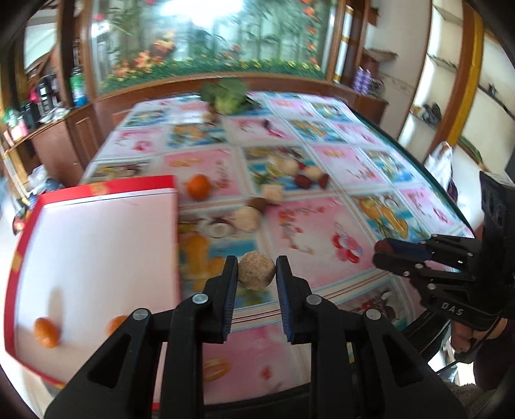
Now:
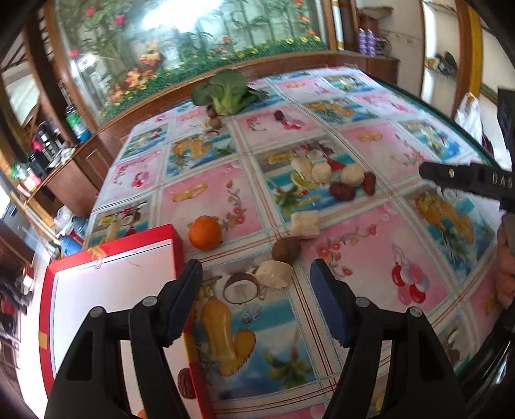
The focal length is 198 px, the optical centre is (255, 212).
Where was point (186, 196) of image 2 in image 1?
[182, 164]
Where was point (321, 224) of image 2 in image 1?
[283, 198]
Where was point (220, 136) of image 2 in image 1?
[216, 128]
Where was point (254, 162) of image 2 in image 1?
[240, 152]
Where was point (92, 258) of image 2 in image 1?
[91, 194]
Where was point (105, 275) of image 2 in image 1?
[100, 211]
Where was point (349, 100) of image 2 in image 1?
[326, 124]
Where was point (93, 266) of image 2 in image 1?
[89, 202]
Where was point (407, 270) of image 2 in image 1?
[345, 240]
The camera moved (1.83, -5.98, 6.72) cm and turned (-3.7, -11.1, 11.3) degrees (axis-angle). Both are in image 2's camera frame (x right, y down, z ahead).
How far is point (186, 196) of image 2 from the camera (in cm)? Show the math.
Same point in image 1: (182, 164)
Lens distortion: too large to triangulate
Depth ~ 25.6 cm
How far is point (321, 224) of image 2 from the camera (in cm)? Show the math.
Same point in image 1: (283, 198)
Lens distortion: small
With the camera's turn undone = (283, 198) rotated by (3.7, 11.1, -11.3) degrees = (319, 175)
Shift in y = 175 - 224 = -49 px
Pixels from centre = 175 - 212 = -37 px
Depth = (focal length * move down - pixels from centre * move ahead) / shift = (198 * (-5.98) - (-37) * 6.72) / (-49) = (-1184.04 - (-248.64)) / (-49) = -935.4 / (-49) = 19.1 cm
